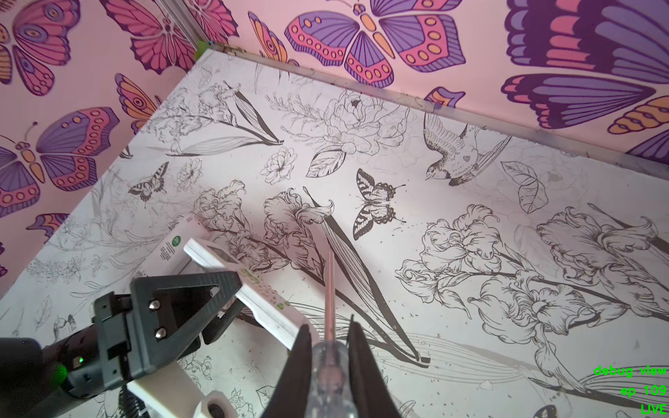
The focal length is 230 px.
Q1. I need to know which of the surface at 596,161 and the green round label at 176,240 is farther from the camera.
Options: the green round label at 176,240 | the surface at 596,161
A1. the green round label at 176,240

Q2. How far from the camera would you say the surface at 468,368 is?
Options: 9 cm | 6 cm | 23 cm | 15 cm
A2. 23 cm

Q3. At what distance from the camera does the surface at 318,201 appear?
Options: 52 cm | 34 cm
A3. 34 cm

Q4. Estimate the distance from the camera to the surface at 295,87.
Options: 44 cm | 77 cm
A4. 44 cm

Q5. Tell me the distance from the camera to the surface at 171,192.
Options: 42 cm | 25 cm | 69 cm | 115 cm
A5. 42 cm

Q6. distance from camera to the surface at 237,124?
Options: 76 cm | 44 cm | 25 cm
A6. 44 cm

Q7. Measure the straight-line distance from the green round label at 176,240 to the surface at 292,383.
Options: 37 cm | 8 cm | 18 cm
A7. 37 cm

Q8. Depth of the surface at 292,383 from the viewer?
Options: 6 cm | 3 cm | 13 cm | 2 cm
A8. 6 cm

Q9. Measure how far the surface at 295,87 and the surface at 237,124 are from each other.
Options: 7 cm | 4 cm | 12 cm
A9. 12 cm

